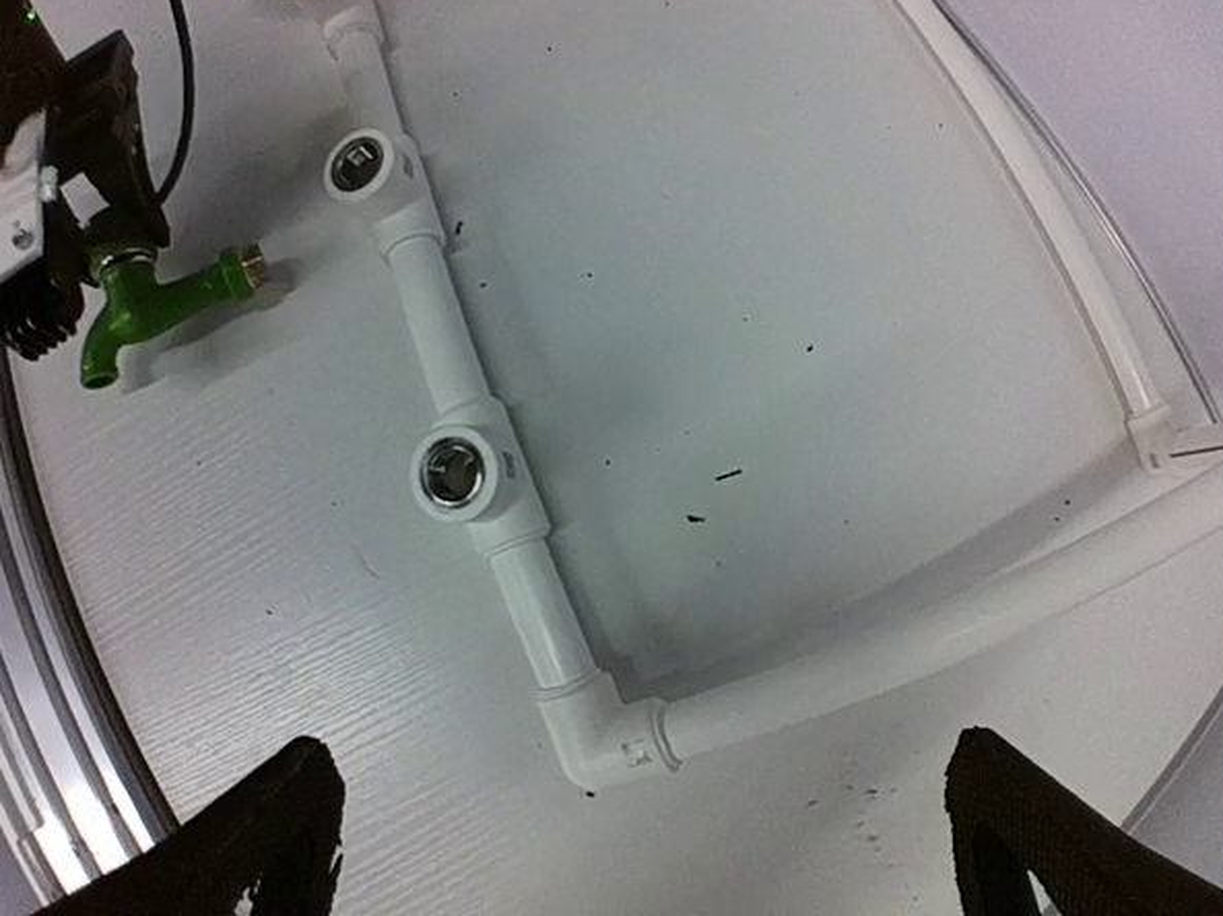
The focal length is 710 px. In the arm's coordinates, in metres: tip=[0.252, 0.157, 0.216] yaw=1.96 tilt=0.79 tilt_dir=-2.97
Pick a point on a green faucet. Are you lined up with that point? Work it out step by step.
Green faucet: at (145, 306)
Where the gripper would land if it went straight down: (551, 691)
Offset right in the image ≈ -0.200 m
Offset up in the image ≈ 0.156 m
Image right, in the arm's axes = (cos(yaw), sin(yaw)) = (cos(1.96), sin(1.96)) = (-0.379, 0.925)
Image up, in the arm's axes = (-sin(yaw), cos(yaw)) = (-0.925, -0.379)
Move = offset right × image right + offset up × image up = -0.200 × (-0.379, 0.925) + 0.156 × (-0.925, -0.379) = (-0.069, -0.244) m
Goal = tip + move = (0.252, 0.157) + (-0.069, -0.244) = (0.183, -0.087) m
Distance to move = √((-0.069)² + (-0.244)²) = 0.254 m
Lined up (within 0.02 m)? 0.254 ≥ 0.02, so no
